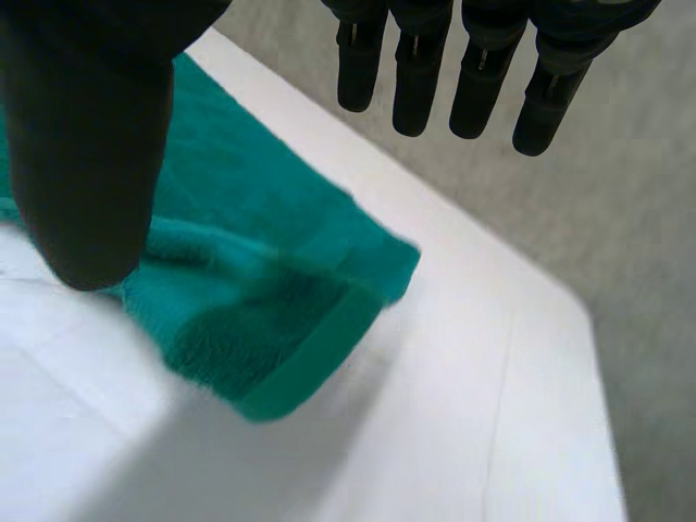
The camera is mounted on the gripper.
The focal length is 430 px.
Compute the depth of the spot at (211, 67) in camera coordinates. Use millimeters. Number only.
570
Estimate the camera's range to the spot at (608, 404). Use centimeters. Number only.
67.3
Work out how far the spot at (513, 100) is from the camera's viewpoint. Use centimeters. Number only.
56.1
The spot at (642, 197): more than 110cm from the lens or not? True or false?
False.
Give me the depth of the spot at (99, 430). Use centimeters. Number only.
20.0
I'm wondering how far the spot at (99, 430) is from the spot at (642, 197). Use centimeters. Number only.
63.2
